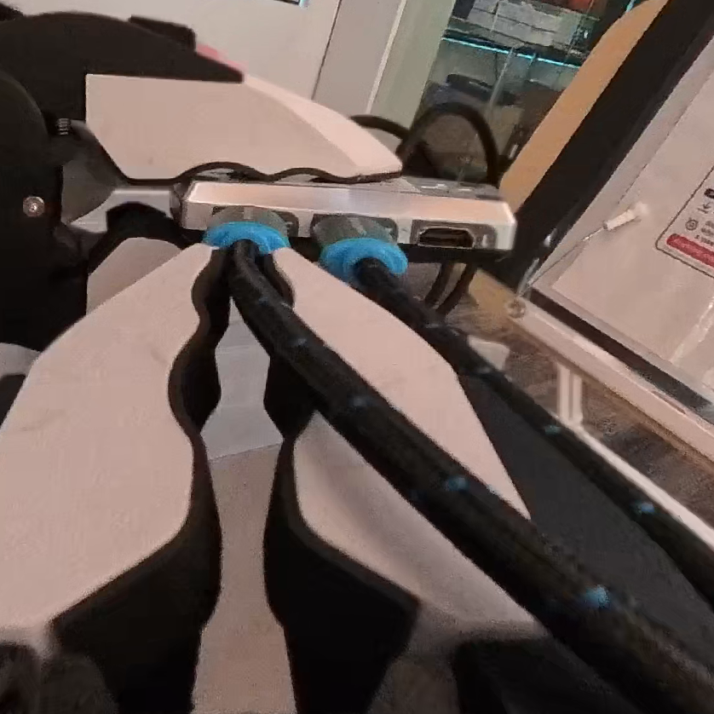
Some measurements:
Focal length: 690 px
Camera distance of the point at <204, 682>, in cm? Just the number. 32.9
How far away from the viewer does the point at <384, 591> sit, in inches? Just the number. 2.8
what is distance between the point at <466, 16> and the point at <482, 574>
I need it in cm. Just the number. 392.0
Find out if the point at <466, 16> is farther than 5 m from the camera Nope.
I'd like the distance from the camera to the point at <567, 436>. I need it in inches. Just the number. 3.6
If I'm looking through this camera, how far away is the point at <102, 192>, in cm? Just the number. 19.8
